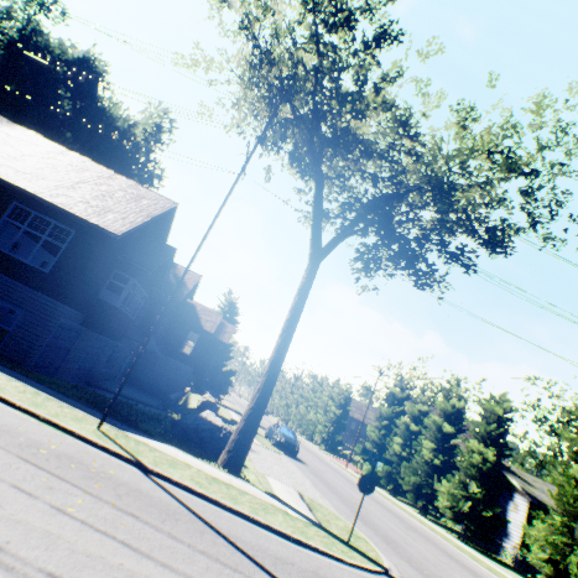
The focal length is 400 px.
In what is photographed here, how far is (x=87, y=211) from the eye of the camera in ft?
55.0

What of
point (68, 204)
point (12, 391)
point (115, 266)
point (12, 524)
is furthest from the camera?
point (115, 266)

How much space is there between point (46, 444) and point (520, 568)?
33.3 meters

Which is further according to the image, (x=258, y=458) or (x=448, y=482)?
(x=448, y=482)

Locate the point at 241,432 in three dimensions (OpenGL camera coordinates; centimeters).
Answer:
(-165, -486, -1371)

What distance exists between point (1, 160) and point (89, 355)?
10975mm

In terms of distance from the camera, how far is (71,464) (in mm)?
7258

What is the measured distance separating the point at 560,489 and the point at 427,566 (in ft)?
42.1

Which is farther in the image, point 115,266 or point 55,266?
point 115,266

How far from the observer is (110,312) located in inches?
736

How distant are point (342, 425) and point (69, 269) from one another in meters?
53.7

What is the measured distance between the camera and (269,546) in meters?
8.34

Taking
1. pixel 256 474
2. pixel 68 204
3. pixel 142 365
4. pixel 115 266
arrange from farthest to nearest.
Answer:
pixel 142 365 → pixel 115 266 → pixel 68 204 → pixel 256 474

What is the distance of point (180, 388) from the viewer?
34.5 m

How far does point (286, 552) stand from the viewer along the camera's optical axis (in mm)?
8498

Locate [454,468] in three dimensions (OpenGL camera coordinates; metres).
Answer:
(15.26, -16.53, -38.50)

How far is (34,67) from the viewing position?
34.7m

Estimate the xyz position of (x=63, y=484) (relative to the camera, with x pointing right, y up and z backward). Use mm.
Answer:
(-3608, -3101, -6303)

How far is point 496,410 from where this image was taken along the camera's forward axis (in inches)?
1210

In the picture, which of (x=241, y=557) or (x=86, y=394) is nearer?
(x=241, y=557)

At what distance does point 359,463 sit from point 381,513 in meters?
23.1

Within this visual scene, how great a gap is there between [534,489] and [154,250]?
32.2m

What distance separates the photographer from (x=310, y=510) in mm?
13218
